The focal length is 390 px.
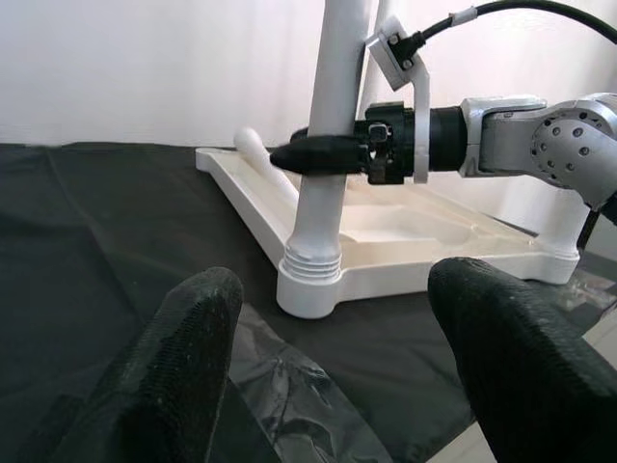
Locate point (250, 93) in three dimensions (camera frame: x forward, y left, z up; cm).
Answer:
(89.0, 13.9, 31.3)

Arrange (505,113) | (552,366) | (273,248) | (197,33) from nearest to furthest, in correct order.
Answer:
1. (552,366)
2. (505,113)
3. (273,248)
4. (197,33)

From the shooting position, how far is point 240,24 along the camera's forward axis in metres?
0.826

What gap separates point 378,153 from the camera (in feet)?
0.955

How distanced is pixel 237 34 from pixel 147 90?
22.6cm

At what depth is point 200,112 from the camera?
2.754ft

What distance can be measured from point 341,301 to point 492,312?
0.297m

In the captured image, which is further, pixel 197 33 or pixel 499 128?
pixel 197 33

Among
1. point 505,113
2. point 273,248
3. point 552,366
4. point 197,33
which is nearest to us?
point 552,366

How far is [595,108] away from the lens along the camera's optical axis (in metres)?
0.237

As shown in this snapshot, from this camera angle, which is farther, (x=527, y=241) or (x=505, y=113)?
(x=527, y=241)

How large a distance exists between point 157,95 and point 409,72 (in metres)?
0.653

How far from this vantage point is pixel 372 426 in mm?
238

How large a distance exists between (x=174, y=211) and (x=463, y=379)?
467 millimetres

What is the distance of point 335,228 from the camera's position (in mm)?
327

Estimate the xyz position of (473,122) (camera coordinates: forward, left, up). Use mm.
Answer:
(281, -116, 78)

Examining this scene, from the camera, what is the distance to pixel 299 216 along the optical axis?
1.074 ft

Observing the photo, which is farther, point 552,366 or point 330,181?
point 330,181

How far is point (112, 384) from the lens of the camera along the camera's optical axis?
0.192 feet

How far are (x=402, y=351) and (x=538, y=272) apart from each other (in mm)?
279

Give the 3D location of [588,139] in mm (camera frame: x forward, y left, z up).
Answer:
(242, -171, 57)

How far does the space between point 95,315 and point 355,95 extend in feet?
0.823

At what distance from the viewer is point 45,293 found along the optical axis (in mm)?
304
